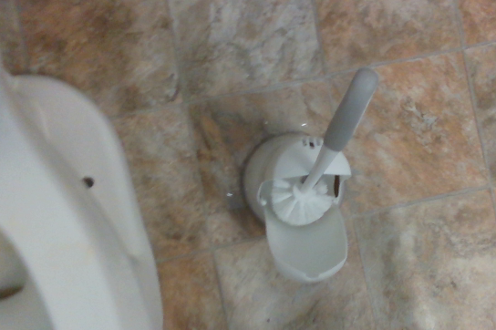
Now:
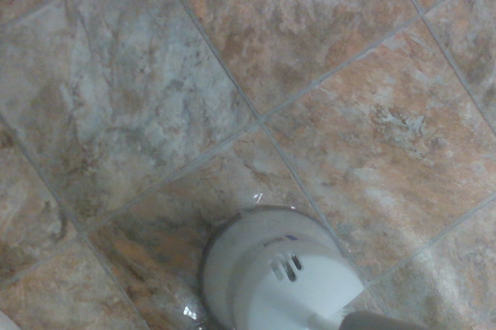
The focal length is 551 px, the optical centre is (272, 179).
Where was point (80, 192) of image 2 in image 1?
[194, 75]
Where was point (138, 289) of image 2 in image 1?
[204, 153]
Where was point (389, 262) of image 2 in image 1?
[375, 205]
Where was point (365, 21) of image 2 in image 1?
[422, 38]
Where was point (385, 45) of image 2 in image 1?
[430, 59]
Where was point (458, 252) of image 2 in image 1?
[425, 218]
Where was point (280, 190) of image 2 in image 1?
[320, 128]
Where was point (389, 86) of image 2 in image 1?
[422, 87]
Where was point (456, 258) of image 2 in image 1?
[422, 222]
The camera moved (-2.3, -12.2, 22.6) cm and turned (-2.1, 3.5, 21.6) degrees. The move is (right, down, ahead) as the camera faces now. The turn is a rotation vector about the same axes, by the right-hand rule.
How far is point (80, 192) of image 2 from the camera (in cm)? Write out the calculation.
In image 1: (194, 75)
Lens distortion: small
Without the rotation = (194, 75) rotated by (2.1, -3.5, -21.6) degrees = (122, 96)
Parallax in y = 96 − 192 = -96 px
Pixels from centre = 96 − 179 = -83 px
Depth = (focal length × move down − pixels from centre × move ahead) / parallax = (551 × (-12.2) − (-83) × 22.6) / (-96) = (-6722.2 − (-1875.8)) / (-96) = -4846.4 / (-96) = 50.5 cm
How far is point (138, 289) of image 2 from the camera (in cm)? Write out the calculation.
In image 1: (204, 153)
Lens distortion: small
Without the rotation = (204, 153) rotated by (2.1, -3.5, -21.6) degrees = (162, 166)
Parallax in y = 166 − 289 = -123 px
Pixels from centre = 166 − 179 = -13 px
Depth = (focal length × move down − pixels from centre × move ahead) / parallax = (551 × (-12.2) − (-13) × 22.6) / (-123) = (-6722.2 − (-293.8)) / (-123) = -6428.4 / (-123) = 52.3 cm
